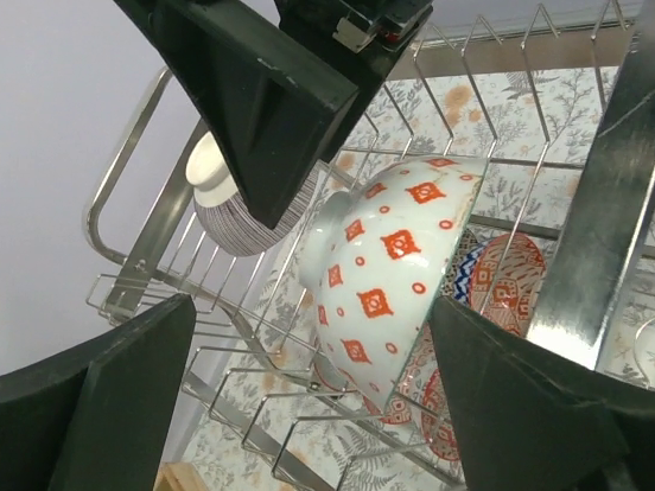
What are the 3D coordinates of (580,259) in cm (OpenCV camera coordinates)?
(7.1, 0.4, 12.9)

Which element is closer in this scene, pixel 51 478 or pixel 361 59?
pixel 51 478

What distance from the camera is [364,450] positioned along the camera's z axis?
0.600 m

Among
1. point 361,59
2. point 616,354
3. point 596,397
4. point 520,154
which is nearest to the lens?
point 596,397

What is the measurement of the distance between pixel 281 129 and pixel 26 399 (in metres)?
0.111

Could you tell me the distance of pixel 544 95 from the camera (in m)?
0.638

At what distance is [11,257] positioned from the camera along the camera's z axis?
1.939 ft

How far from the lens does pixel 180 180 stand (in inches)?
16.92

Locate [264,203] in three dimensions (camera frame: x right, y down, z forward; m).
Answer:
(-0.025, -0.016, 0.180)

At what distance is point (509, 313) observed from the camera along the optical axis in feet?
1.660

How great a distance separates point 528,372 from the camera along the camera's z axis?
8.4 cm

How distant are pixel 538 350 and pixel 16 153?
0.656 m

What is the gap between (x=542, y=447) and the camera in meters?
0.078

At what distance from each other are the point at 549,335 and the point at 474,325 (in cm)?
3.0

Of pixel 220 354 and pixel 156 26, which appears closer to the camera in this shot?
pixel 156 26

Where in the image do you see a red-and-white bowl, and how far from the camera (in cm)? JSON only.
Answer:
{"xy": [385, 270], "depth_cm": 15.7}

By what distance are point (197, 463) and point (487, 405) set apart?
793mm

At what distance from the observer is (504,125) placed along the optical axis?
65.9cm
